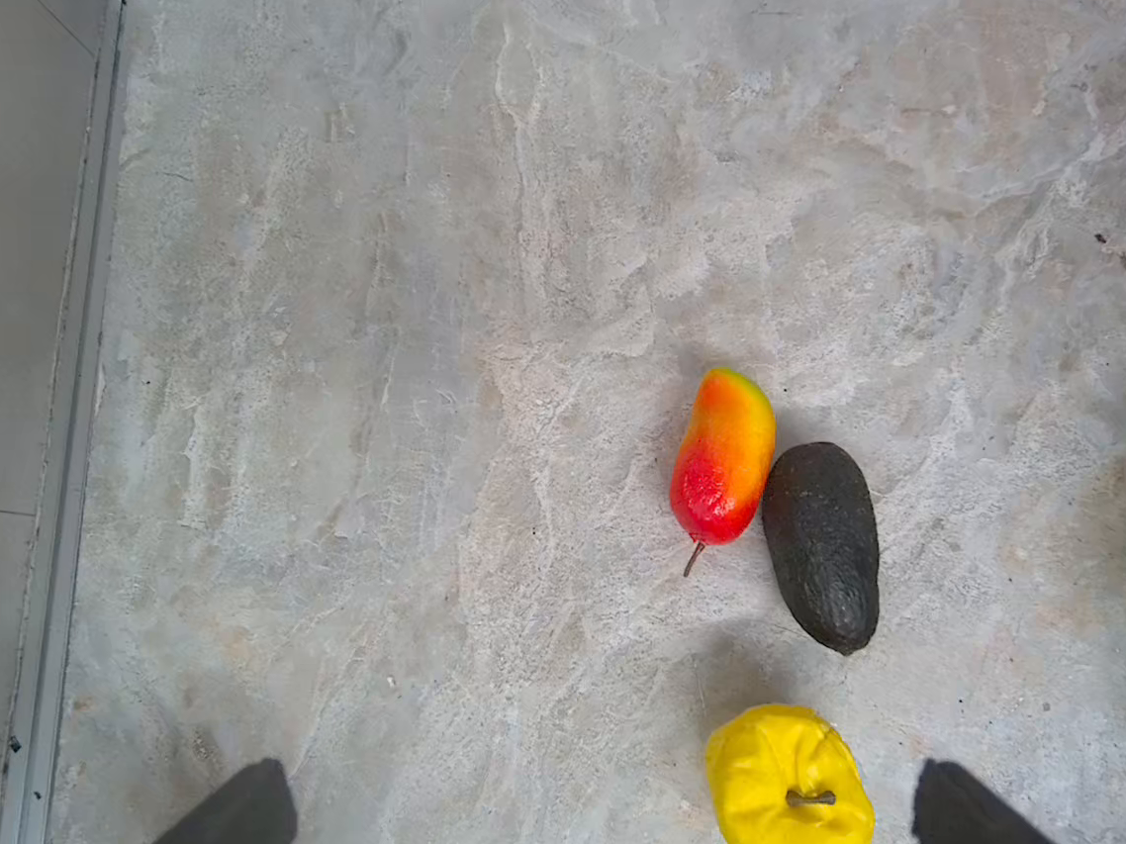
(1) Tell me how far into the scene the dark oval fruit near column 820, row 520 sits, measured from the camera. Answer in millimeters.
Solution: About 310mm.
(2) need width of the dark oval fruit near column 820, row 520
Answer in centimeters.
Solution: About 4.9cm.
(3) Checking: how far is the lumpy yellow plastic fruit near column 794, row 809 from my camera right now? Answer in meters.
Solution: About 0.269m.
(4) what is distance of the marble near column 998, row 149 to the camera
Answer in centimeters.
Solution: About 39.2cm.
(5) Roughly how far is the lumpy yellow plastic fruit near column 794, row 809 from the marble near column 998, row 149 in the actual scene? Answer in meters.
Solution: About 0.352m.
